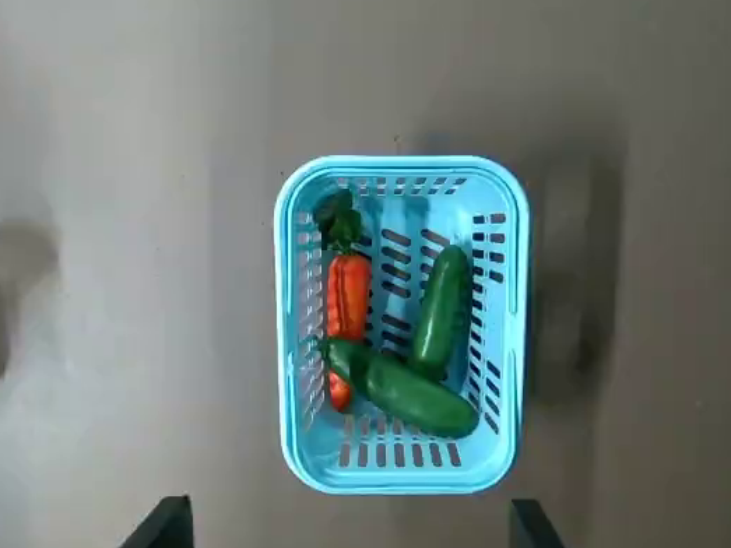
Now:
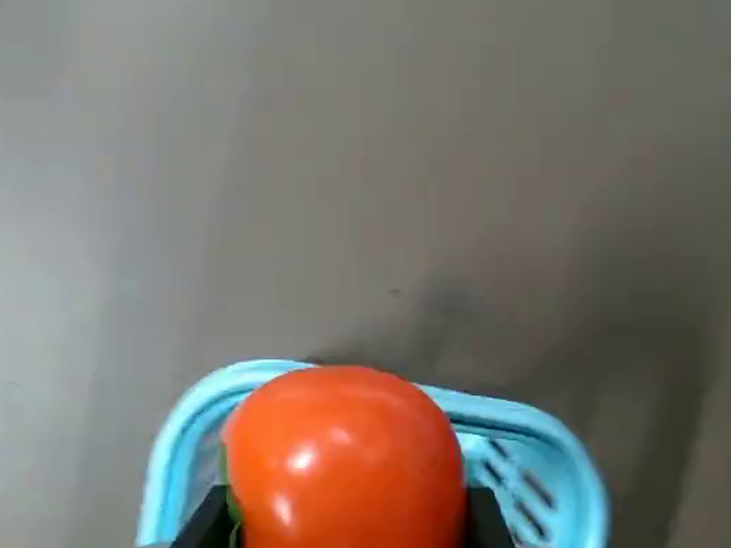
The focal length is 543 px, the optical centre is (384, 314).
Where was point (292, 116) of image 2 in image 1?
[304, 30]
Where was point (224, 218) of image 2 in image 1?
[273, 110]
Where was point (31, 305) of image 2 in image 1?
[163, 193]
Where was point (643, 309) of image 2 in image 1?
[568, 115]
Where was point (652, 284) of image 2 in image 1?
[571, 96]
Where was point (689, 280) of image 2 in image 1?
[597, 87]
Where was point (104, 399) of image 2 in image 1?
[221, 246]
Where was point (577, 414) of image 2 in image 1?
[536, 198]
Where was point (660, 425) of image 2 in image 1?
[595, 195]
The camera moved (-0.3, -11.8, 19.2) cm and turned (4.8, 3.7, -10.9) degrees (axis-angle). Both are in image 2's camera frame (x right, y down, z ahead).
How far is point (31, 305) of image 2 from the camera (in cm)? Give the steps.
Match in image 1: (163, 193)
Lens distortion: small
Corrected for the turn = (163, 193) rotated by (-4.8, -3.7, 10.9) degrees = (149, 194)
Parallax in x = 149 - 31 = 118 px
Pixels from centre = 149 - 384 = -235 px
Depth = (focal length * move right - pixels from centre * move ahead) / parallax = (543 * (-0.3) - (-235) * 19.2) / 118 = (-162.9 - (-4512)) / 118 = 4349.1 / 118 = 36.9 cm
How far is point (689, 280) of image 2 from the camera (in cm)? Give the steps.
Match in image 1: (597, 87)
Lens distortion: small
Corrected for the turn = (597, 87) rotated by (-4.8, -3.7, 10.9) degrees = (585, 182)
Parallax in x = 585 - 689 = -104 px
Pixels from centre = 585 - 384 = 201 px
Depth = (focal length * move right - pixels from centre * move ahead) / parallax = (543 * (-0.3) - 201 * 19.2) / (-104) = (-162.9 - 3859.2) / (-104) = -4022.1 / (-104) = 38.7 cm
